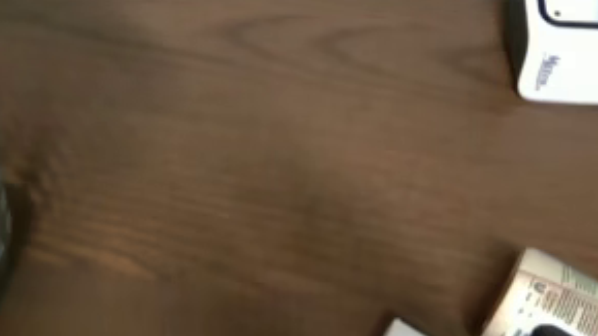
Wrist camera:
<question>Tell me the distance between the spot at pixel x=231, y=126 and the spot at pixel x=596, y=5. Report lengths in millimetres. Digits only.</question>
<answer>297</answer>
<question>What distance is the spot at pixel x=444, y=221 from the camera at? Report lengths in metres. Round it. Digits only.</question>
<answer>0.49</answer>
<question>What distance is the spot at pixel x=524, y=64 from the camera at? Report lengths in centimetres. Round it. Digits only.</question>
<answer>54</answer>
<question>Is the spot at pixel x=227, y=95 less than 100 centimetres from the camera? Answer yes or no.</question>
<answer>Yes</answer>
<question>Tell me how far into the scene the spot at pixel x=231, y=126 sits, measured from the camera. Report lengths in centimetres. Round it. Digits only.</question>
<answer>52</answer>
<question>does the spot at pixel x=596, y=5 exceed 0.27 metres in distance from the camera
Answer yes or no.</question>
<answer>Yes</answer>
